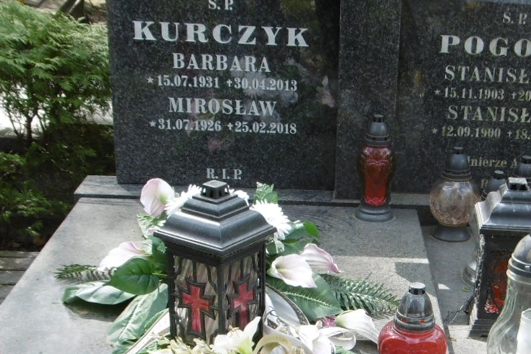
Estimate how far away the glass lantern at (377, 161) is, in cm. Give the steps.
Opposite edges: (376, 114), (374, 221)
Real size ~ 30.8 cm
Apparent size = sqrt((376 - 374)**2 + (221 - 114)**2) = 107 px
Focal length ~ 950 px
Distance from the camera = focal length * real size / apparent size = 950 * 30.8 / 107 = 273.5 cm
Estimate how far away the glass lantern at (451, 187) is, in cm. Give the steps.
Opposite edges: (462, 147), (441, 240)
Real size ~ 28.7 cm
Apparent size = sqrt((462 - 441)**2 + (240 - 147)**2) = 95 px
Distance from the camera = focal length * real size / apparent size = 950 * 28.7 / 95 = 287.0 cm
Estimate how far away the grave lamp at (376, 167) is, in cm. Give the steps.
Opposite edges: (376, 114), (374, 221)
Real size ~ 30.8 cm
Apparent size = sqrt((376 - 374)**2 + (221 - 114)**2) = 107 px
Distance from the camera = focal length * real size / apparent size = 950 * 30.8 / 107 = 273.5 cm
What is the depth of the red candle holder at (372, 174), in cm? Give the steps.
Opposite edges: (376, 114), (374, 221)
Real size ~ 30.9 cm
Apparent size = sqrt((376 - 374)**2 + (221 - 114)**2) = 107 px
Distance from the camera = focal length * real size / apparent size = 950 * 30.9 / 107 = 274.3 cm
